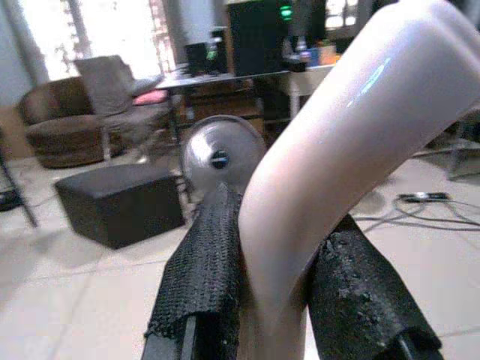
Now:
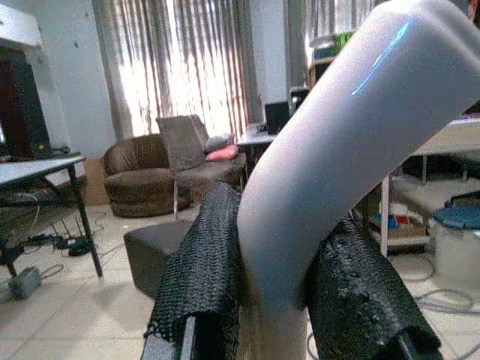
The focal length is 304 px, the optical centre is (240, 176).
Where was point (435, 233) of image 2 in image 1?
hidden
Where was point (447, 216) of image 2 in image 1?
hidden
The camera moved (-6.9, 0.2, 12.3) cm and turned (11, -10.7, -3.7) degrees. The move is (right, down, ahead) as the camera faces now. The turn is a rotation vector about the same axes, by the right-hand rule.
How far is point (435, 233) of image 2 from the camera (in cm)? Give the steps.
Match in image 1: hidden, so can't triangulate
Depth by eye ≈ 122.7 cm
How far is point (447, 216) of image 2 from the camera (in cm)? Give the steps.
Match in image 1: hidden, so can't triangulate
Depth by eye ≈ 118.4 cm
